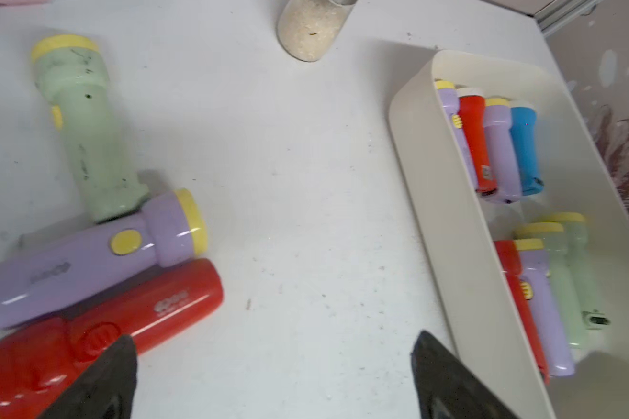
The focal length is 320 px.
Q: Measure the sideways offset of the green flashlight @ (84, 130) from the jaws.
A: That's 122 millimeters left.
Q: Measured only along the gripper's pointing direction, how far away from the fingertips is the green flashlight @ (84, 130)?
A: Estimated 134 millimeters.
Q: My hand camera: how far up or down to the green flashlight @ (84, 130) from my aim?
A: It's 11 millimeters up.
